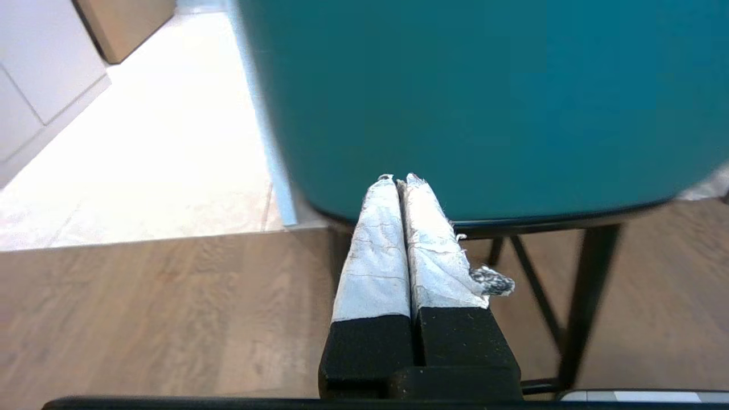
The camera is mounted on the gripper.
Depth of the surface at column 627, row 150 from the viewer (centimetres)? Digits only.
24.3
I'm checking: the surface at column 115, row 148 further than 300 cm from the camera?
No
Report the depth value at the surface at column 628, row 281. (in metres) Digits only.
0.906
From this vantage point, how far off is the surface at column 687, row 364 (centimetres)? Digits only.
75.6
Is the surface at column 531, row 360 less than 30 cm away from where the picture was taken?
No
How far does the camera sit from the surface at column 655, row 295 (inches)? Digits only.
34.4
